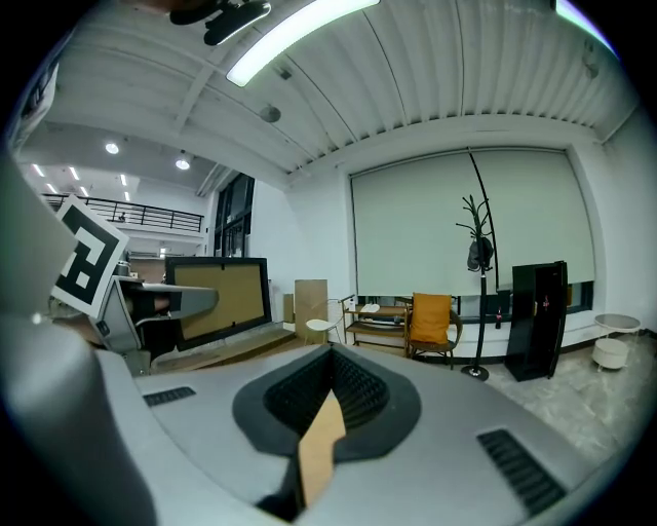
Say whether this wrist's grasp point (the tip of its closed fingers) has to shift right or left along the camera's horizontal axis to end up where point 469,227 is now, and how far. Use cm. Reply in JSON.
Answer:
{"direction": "right", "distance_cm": 141.4}

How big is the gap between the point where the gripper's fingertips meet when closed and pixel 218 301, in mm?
148

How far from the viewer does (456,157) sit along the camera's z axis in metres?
1.48

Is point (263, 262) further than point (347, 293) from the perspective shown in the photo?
No

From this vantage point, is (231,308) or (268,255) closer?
(231,308)

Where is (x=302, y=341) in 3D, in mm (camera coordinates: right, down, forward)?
(-436, 1160, 2241)

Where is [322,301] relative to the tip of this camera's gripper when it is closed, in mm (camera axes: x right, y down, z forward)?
(-106, 465, 2154)

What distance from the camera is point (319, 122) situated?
62.57 inches

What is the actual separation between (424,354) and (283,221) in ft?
10.04

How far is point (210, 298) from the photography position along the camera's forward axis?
153mm

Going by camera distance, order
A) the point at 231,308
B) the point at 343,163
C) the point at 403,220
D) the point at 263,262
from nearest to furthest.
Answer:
the point at 231,308
the point at 263,262
the point at 403,220
the point at 343,163

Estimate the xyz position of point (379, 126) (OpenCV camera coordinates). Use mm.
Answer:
(673, -1929, 1650)

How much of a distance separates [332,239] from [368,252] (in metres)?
0.55

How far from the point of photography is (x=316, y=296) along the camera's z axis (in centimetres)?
232.3

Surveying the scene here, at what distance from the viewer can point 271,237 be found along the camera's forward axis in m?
3.02

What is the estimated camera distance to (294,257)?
2.65 metres

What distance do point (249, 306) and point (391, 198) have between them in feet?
7.39

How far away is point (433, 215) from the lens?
5.516 feet

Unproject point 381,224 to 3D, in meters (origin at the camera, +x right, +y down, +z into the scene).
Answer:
(0.706, -0.586, 2.047)

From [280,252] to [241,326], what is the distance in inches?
109.58

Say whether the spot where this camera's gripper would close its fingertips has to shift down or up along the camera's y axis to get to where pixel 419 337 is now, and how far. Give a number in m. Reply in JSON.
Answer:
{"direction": "down", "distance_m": 0.640}

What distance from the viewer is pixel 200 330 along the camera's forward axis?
5.87 inches

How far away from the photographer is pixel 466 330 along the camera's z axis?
1.38 m

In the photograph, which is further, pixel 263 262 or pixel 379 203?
pixel 379 203

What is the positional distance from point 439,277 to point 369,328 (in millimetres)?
1045

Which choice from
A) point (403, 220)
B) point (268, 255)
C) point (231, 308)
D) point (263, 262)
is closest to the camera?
point (231, 308)

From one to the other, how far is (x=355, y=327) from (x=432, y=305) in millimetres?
902
